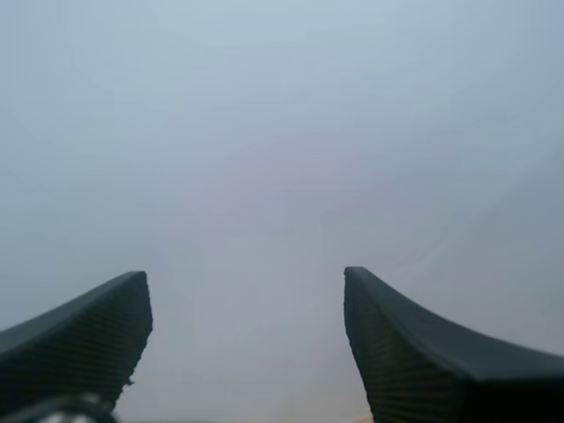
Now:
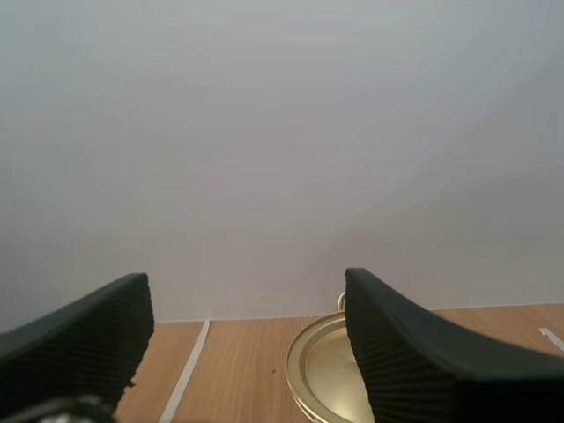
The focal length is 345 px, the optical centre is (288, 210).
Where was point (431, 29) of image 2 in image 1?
[406, 164]
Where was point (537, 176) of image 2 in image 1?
[517, 274]
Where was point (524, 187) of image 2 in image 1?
[506, 285]
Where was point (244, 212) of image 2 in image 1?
[231, 367]
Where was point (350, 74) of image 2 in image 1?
[324, 223]
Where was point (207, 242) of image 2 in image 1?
[197, 400]
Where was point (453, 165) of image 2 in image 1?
[438, 282]
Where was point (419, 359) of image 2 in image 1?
on the gripper
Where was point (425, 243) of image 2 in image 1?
hidden
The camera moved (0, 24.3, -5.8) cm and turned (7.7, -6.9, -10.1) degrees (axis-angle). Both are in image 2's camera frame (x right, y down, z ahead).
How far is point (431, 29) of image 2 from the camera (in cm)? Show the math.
Match in image 1: (406, 164)
Lens distortion: small
With the camera's turn undone = (406, 164) rotated by (-7.7, 6.9, 10.1) degrees = (456, 235)
Shift in y = 235 - 29 = 206 px
Pixels from centre = 235 - 210 = 25 px
Depth = (focal length · move down - pixels from centre · move ahead) / shift = (345 · 24.3 - 25 · (-5.8)) / 206 = (8383.5 - (-145)) / 206 = 8528.5 / 206 = 41.4 cm
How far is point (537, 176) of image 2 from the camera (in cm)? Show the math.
Match in image 1: (517, 274)
Lens distortion: small
With the camera's turn undone = (517, 274) rotated by (-7.7, 6.9, 10.1) degrees = (573, 382)
Shift in y = 382 - 176 = 206 px
Pixels from centre = 382 - 210 = 172 px
Depth = (focal length · move down - pixels from centre · move ahead) / shift = (345 · 24.3 - 172 · (-5.8)) / 206 = (8383.5 - (-997.6)) / 206 = 9381.1 / 206 = 45.5 cm
